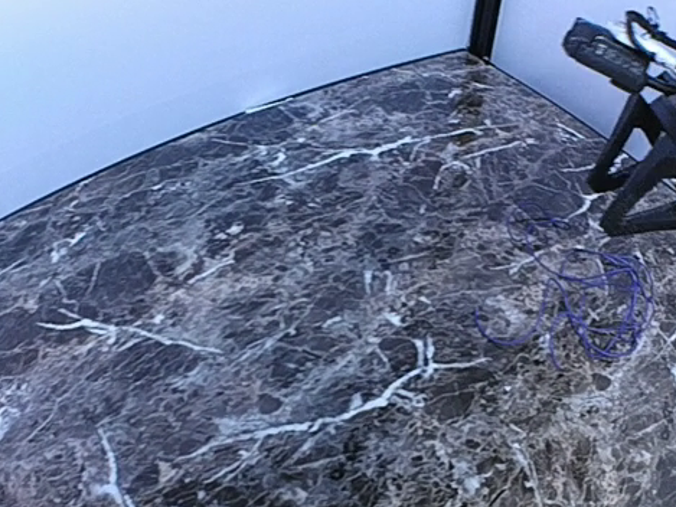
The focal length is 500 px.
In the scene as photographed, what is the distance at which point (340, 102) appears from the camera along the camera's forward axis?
57.9 centimetres

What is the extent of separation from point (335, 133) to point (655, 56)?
35.3cm

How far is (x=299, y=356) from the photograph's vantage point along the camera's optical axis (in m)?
0.350

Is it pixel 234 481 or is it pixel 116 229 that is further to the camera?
pixel 116 229

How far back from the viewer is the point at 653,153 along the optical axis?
0.250 metres

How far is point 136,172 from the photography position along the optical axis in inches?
19.49

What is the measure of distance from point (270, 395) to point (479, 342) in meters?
0.159

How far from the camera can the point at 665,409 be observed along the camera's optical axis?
1.019 feet

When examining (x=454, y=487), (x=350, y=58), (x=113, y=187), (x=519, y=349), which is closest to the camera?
(x=454, y=487)

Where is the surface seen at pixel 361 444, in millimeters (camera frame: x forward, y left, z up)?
(305, -15, -124)

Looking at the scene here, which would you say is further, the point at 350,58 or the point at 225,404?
the point at 350,58

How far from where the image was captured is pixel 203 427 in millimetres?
311

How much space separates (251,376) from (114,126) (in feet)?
1.129

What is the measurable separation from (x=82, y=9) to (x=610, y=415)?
58.4cm

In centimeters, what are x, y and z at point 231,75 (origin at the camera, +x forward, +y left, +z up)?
(55.6, 12.6, 21.3)

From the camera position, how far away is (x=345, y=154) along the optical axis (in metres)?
0.507

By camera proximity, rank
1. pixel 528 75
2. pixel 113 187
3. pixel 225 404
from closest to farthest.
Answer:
1. pixel 225 404
2. pixel 113 187
3. pixel 528 75

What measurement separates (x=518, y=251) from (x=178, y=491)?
1.099 ft

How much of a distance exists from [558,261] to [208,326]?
303mm

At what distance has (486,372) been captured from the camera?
0.340 metres

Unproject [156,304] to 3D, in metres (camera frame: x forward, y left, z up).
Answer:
(0.379, 0.146, -0.040)

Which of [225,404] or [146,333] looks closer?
[225,404]

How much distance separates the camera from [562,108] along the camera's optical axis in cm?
60.9
